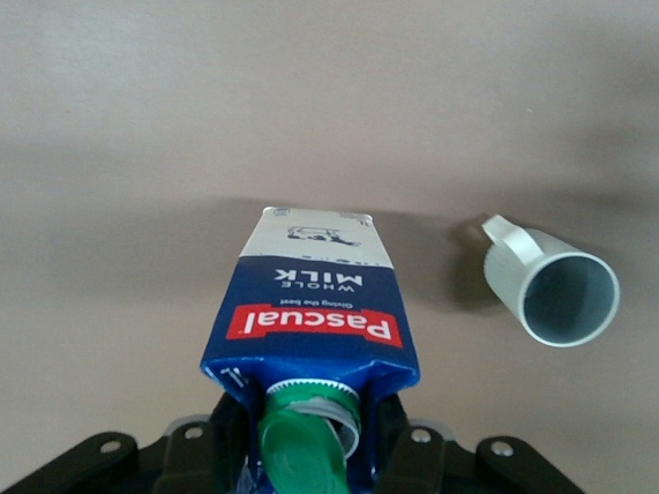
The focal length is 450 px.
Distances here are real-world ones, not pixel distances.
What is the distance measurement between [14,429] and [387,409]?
0.55 meters

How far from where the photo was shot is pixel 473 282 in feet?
1.48

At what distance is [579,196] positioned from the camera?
1.391 ft

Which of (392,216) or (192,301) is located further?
(192,301)

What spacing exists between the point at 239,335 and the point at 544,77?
0.38 metres

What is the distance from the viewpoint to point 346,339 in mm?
140

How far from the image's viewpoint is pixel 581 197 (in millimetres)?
424

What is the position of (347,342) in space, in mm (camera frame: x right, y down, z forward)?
(6, 30, 139)

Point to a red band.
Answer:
(316, 326)

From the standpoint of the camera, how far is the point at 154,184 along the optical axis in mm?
427

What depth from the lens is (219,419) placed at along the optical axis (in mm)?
126

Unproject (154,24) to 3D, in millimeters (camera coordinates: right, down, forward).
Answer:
(-152, -193, 388)

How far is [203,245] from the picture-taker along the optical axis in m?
0.44

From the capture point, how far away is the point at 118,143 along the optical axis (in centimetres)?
41.7

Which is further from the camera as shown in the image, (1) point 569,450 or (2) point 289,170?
(1) point 569,450

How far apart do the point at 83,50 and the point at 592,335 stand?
49.8cm

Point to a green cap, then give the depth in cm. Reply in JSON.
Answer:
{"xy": [304, 461], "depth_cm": 12.3}

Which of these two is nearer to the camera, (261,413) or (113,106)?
(261,413)

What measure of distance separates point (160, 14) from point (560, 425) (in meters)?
0.58
